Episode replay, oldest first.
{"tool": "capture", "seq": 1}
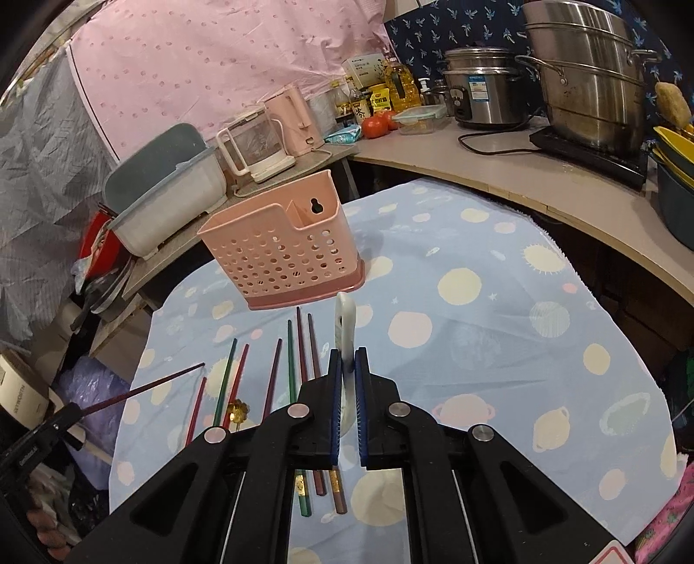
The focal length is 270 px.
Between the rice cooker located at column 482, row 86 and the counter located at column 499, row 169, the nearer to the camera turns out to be the counter.
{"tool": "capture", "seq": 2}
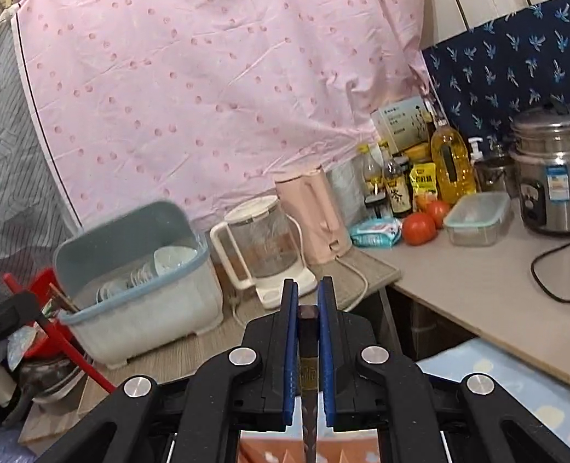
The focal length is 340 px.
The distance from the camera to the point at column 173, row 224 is 850mm.
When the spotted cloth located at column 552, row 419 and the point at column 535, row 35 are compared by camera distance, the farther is the point at column 535, row 35.
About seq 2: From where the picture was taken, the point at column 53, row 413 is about 687mm away.
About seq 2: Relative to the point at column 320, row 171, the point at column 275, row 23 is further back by 121mm.
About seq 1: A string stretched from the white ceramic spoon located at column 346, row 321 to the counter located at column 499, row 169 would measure 485mm.
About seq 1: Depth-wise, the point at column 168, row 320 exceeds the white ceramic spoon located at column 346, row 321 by 356mm.
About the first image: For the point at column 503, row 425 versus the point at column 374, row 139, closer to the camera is the point at column 503, row 425.
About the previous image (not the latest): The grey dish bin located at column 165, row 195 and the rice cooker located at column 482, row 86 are 917mm apart.
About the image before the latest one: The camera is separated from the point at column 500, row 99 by 500mm.
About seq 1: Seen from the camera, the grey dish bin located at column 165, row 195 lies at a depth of 591mm.
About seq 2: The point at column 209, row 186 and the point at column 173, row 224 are 164mm apart.
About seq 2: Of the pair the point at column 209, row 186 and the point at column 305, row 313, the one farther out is the point at column 209, row 186.
